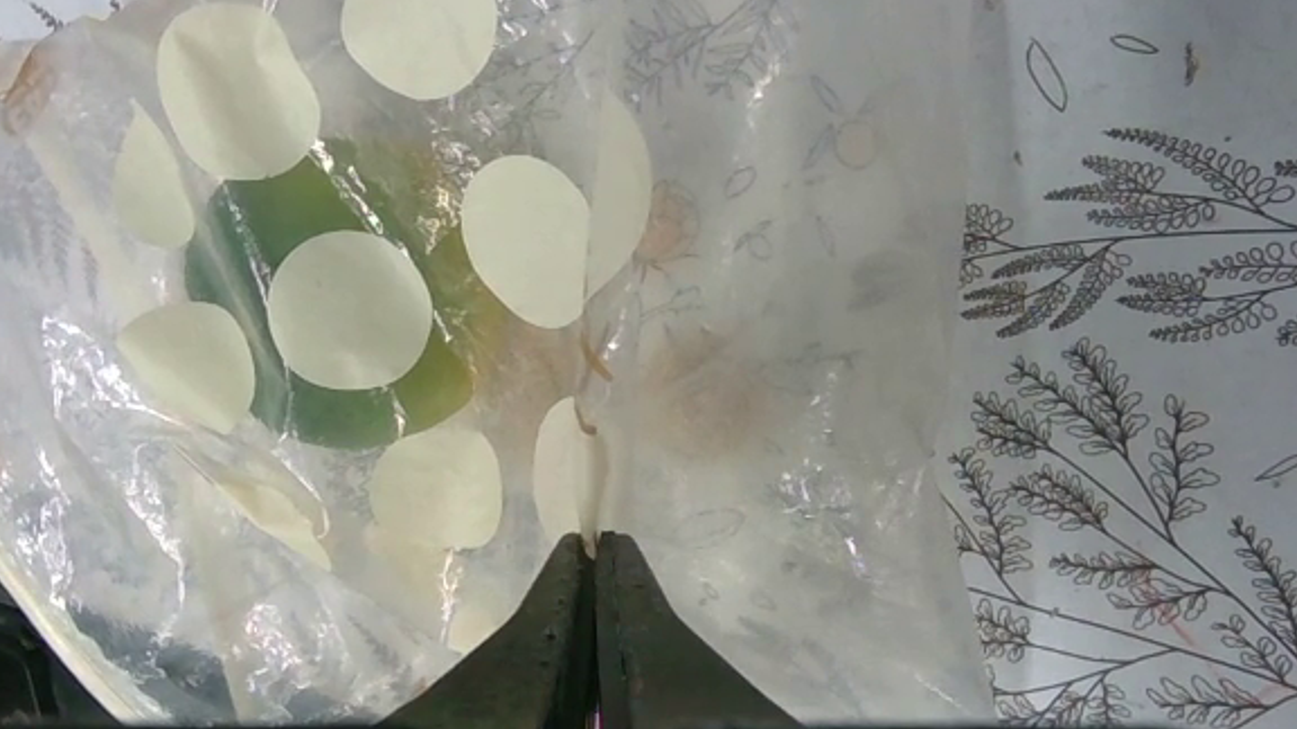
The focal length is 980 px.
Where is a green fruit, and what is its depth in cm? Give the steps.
Pixel: (273, 212)
Endpoints: (288, 171), (392, 442)
Size in the image = √((392 − 288)² + (442 − 171)²) = 290 px
True size ≈ 5.5 cm
Distance = focal length × true size / size in the image = 980 × 5.5 / 290 = 18.6 cm
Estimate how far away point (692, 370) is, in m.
0.209
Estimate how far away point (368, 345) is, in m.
0.189
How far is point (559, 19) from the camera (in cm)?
18.9
